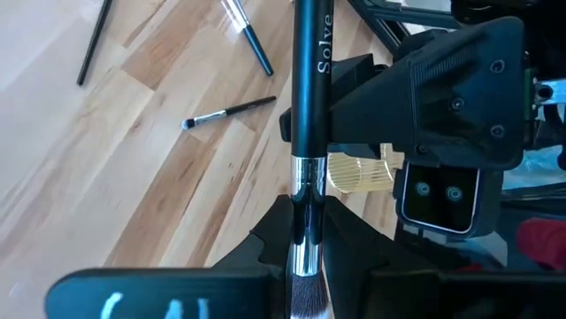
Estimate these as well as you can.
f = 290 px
[request] Point (182, 65) and the silver ferrule located at (303, 213): which of them is farther from the lens?
(A) the silver ferrule located at (303, 213) (B) point (182, 65)
[reply] B
[request] distance camera the pale bristles located at (308, 299)
(A) 100 mm (B) 163 mm
[reply] A
[request] Work out how far the handle located at (309, 80) is from the camera's viewpoint.
(A) 91 mm (B) 43 mm
[reply] A
[request] How far into the scene is point (248, 290), counting from the camera?
(A) 49 mm (B) 68 mm (C) 35 mm
[reply] C
[request] By how much does the camera's distance to point (95, 214) exceed its distance to point (314, 227)?
(A) 90 mm (B) 155 mm
[reply] B
[request] Tell me how far into the scene point (107, 134) sits, measured from the camera.
(A) 268 mm (B) 435 mm (C) 705 mm
[reply] A
[request] In this picture, how far from the camera is point (223, 190)?
(A) 1369 mm (B) 674 mm (C) 332 mm
[reply] C
